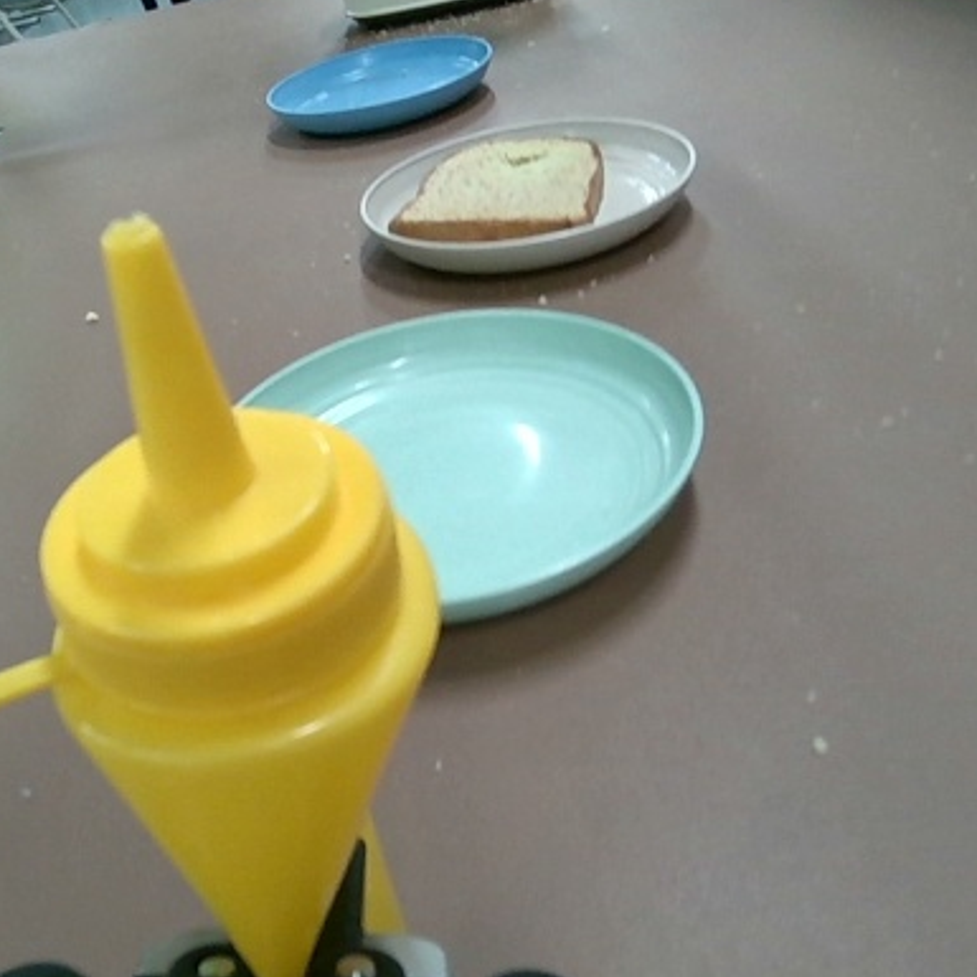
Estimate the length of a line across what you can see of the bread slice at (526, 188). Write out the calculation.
Real size: about 10.9 cm
Endpoints: (418, 194), (603, 184)
Size in pixels = sqrt((603 - 418)^2 + (194 - 184)^2) = 185 px
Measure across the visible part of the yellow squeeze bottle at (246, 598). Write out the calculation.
Real size: about 3.9 cm
Endpoints: (68, 725), (387, 500)
Size in pixels = sqrt((387 - 68)^2 + (725 - 500)^2) = 390 px
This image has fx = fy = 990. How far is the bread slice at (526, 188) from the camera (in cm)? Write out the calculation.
Depth = focal length * real size / size in pixels = 990 * 10.9 / 185 = 58.3 cm
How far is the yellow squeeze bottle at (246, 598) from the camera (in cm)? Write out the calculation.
Depth = focal length * real size / size in pixels = 990 * 3.9 / 390 = 9.9 cm
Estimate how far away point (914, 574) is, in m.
0.31
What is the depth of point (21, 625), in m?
0.38
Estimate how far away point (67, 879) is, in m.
0.29
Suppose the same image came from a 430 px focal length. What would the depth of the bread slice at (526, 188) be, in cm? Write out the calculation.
Depth = focal length * real size / size in pixels = 430 * 10.9 / 185 = 25.3 cm
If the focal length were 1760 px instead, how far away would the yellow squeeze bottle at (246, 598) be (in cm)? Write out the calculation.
Depth = focal length * real size / size in pixels = 1760 * 3.9 / 390 = 17.6 cm
